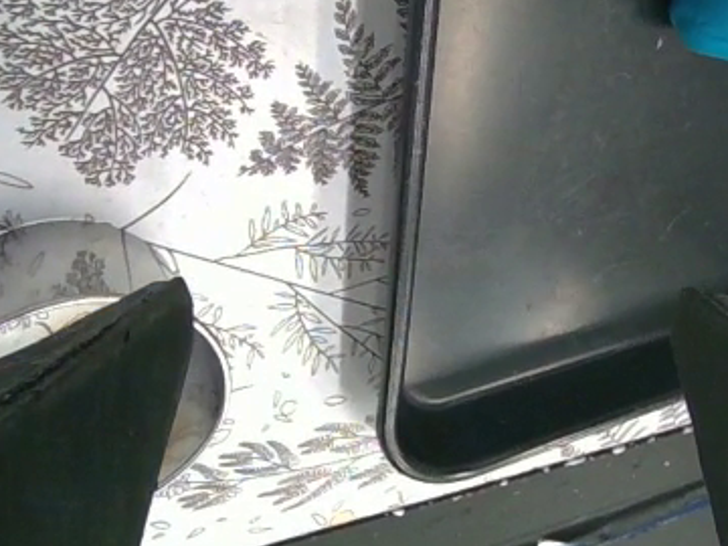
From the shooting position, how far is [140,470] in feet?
0.439

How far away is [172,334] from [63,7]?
3.50 inches

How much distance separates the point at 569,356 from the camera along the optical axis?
340mm

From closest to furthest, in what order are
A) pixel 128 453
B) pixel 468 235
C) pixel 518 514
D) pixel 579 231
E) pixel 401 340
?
pixel 128 453, pixel 401 340, pixel 468 235, pixel 579 231, pixel 518 514

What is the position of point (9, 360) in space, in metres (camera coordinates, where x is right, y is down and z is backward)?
(-0.042, 0.010, -0.110)

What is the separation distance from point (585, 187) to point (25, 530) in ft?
0.759

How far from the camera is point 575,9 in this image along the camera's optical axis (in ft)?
0.821

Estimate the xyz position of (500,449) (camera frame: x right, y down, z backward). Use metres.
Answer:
(0.050, 0.063, -0.315)

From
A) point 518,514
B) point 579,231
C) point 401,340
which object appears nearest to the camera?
point 401,340

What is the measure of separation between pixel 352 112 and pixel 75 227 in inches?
3.04

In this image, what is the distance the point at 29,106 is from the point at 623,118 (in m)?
0.183

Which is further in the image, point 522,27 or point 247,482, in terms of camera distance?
point 247,482

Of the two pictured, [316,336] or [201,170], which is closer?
[201,170]

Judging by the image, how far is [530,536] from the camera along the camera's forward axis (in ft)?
1.307

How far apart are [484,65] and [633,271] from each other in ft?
0.404

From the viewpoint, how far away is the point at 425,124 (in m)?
0.222

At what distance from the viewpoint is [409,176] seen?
22.8 centimetres

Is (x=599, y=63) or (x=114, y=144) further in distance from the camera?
(x=599, y=63)

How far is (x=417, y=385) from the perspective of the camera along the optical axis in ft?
1.019

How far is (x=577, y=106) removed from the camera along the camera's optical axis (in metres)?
0.271

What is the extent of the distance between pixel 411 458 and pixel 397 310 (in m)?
0.066

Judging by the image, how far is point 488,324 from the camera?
1.014ft

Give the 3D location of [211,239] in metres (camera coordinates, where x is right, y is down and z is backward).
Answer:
(-0.041, -0.009, -0.241)
